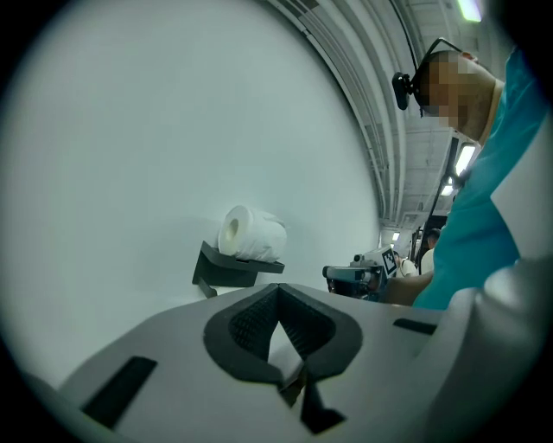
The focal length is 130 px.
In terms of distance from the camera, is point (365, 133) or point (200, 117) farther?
point (365, 133)

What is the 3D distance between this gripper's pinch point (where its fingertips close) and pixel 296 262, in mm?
389

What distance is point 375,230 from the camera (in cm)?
241.5

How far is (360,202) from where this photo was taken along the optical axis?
46.77 inches

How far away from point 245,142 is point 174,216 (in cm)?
24.4

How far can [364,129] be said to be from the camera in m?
1.040

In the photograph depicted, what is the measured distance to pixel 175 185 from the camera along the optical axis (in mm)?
207

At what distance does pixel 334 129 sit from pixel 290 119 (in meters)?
0.492

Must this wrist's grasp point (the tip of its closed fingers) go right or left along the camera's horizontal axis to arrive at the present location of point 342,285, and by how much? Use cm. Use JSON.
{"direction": "right", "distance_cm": 14.1}

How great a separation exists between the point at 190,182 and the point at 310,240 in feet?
1.535

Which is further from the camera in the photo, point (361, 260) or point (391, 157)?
point (391, 157)

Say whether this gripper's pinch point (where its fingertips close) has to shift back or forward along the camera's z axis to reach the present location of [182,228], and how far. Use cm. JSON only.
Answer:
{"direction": "forward", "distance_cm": 11.1}

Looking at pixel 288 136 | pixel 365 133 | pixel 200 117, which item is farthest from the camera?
pixel 365 133

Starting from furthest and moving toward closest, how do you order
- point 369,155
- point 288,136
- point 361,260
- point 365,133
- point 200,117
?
1. point 369,155
2. point 365,133
3. point 288,136
4. point 361,260
5. point 200,117

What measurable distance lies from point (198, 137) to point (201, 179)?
0.311 ft

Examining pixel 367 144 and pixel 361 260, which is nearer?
pixel 361 260

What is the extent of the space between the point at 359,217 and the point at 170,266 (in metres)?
1.390

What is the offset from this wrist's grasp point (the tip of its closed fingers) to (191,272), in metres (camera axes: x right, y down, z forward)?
(-0.187, 0.055, 0.122)

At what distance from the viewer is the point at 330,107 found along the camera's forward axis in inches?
26.96

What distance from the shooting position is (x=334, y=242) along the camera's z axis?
73.1 cm

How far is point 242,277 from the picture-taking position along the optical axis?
1.039ft

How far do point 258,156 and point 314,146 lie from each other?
33.1cm

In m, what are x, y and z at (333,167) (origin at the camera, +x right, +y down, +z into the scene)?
(0.324, -0.303, 0.684)

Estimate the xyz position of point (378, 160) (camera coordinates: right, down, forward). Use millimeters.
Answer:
(1444, -851, 1483)

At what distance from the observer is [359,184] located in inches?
44.15

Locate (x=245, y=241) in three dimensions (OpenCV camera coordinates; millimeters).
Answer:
(-50, 35, 204)

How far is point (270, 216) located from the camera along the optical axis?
10.13 inches
